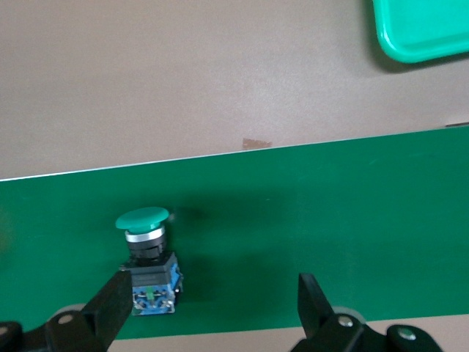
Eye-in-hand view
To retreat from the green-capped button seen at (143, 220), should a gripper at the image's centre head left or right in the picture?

right

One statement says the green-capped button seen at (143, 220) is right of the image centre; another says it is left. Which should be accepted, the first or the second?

the second

